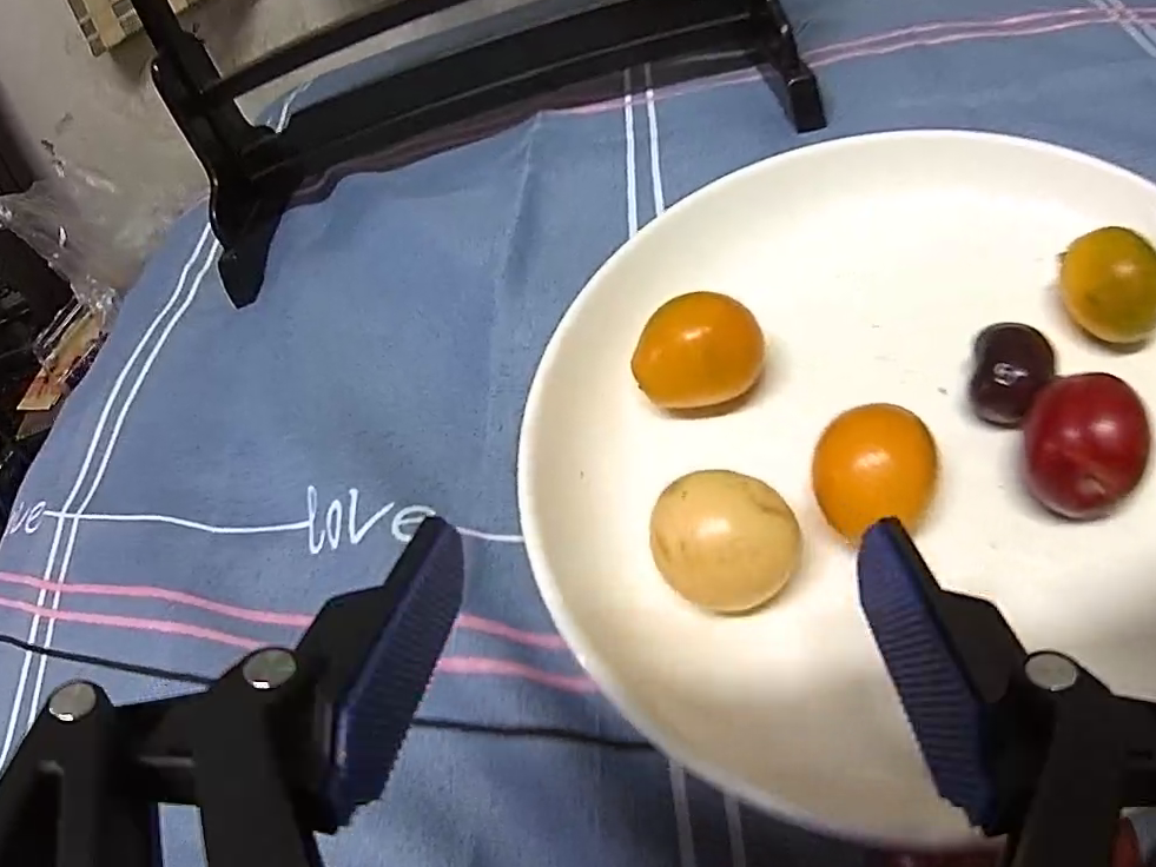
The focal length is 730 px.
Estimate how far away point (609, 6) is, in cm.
37.5
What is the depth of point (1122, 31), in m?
0.33
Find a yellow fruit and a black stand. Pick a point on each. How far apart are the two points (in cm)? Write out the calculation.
Yellow fruit: pixel (700, 349), depth ≈ 21.8 cm
Black stand: pixel (739, 24), depth ≈ 38.2 cm
Offset across the image ≈ 18.4 cm
Depth offset = 38.2 - 21.8 = 16.4 cm
Straight-line distance = √(offset across the image² + depth offset²) = √(18.4² + 16.4²) = 24.6 cm
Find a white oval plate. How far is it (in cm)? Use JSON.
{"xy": [877, 252], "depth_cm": 26.4}
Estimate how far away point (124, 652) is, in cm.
21.2
